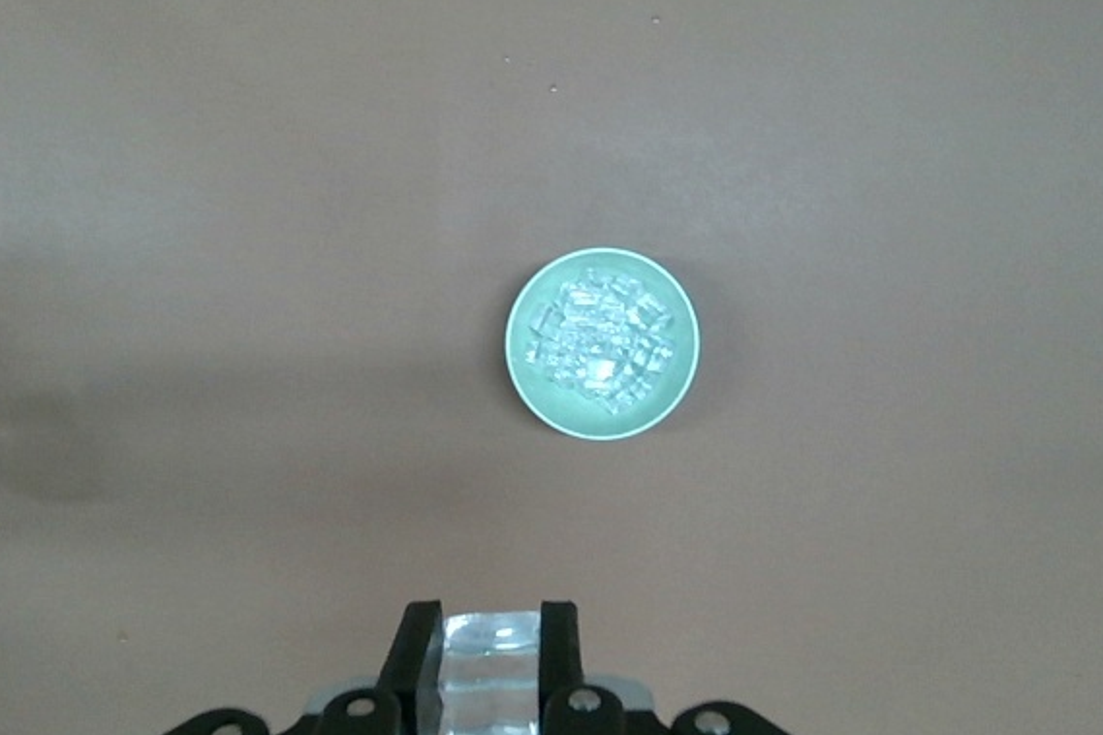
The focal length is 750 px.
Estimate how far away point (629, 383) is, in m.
0.56
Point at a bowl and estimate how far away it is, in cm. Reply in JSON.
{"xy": [567, 410], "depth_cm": 55.8}
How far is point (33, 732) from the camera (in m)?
0.64
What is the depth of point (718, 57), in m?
0.55
